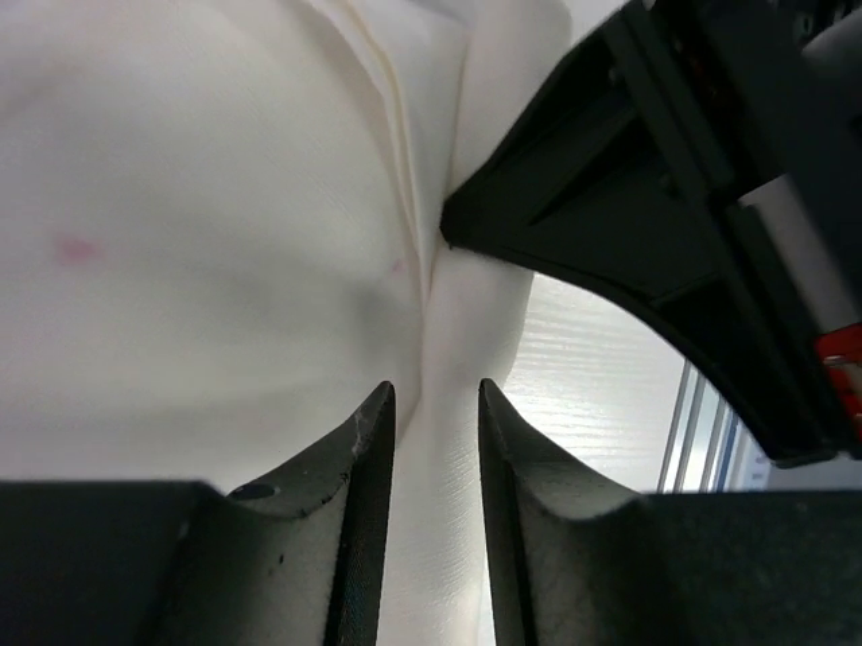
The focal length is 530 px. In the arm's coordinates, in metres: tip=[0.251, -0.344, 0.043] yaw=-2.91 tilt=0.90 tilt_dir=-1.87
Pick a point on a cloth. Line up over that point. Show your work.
Cloth: at (229, 171)
Where the gripper would land: (376, 367)
Offset right in the image: about -0.044 m
Offset up in the image: about 0.062 m
Image right, in the arm's axes = (cos(yaw), sin(yaw)) = (cos(-2.91), sin(-2.91)) = (-0.973, -0.230)
Image up, in the arm's axes = (-sin(yaw), cos(yaw)) = (0.230, -0.973)
Move = offset right * image right + offset up * image up = -0.044 * (-0.973, -0.230) + 0.062 * (0.230, -0.973) = (0.057, -0.050) m
New position = tip + move = (0.251, -0.344) + (0.057, -0.050) = (0.308, -0.394) m
Distance to move = sqrt(0.057^2 + (-0.050)^2) = 0.076 m
Lined up before moving (within 0.02 m)? 0.076 >= 0.02, so no
